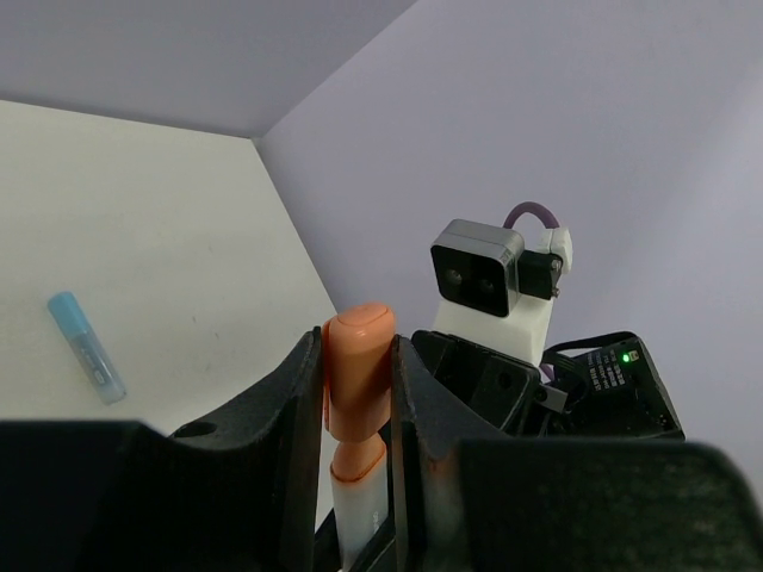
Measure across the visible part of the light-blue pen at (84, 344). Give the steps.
Physical span ~ 11.8 cm
Opposite edges: (56, 295), (116, 401)
Apparent span = sqrt((116 - 56)**2 + (401 - 295)**2) = 122 px
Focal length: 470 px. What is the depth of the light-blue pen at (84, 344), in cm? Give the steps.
Distance from the camera = focal length * physical span / apparent span = 470 * 11.8 / 122 = 45.5 cm
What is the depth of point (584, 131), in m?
0.648
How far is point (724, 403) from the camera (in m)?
0.635
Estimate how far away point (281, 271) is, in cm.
76.0
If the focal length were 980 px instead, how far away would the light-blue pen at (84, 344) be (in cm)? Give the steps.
Distance from the camera = focal length * physical span / apparent span = 980 * 11.8 / 122 = 94.8 cm
